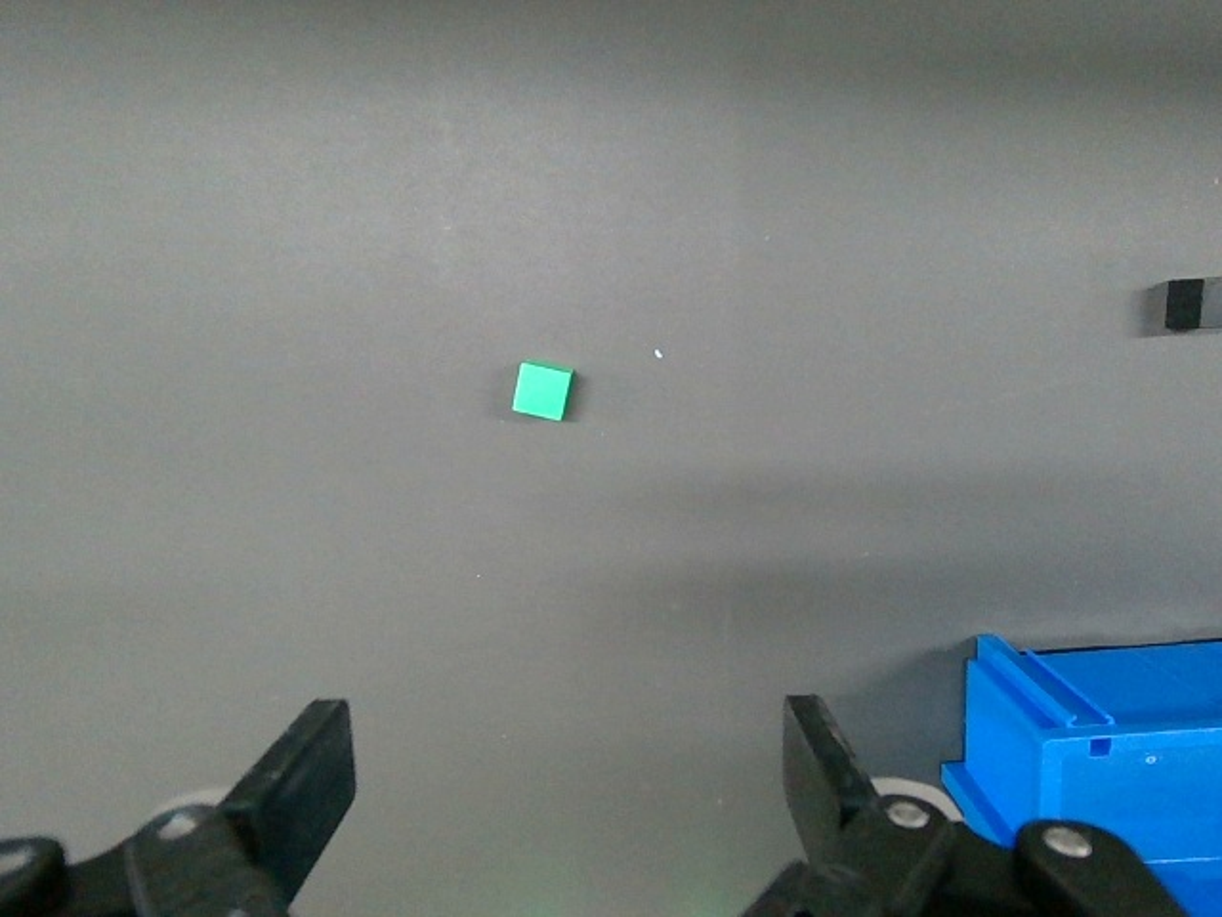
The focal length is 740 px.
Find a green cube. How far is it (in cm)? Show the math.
Location: (541, 396)
Edge pixels: (518, 383), (568, 396)
Size in pixels = √((568 - 518)² + (396 - 383)²) = 52 px
Physical size ≈ 3.8 cm
Depth = focal length × physical size / size in pixels = 740 × 3.8 / 52 = 54.1 cm
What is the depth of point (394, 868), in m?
0.645
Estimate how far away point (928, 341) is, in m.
0.552
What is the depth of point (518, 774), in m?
0.625
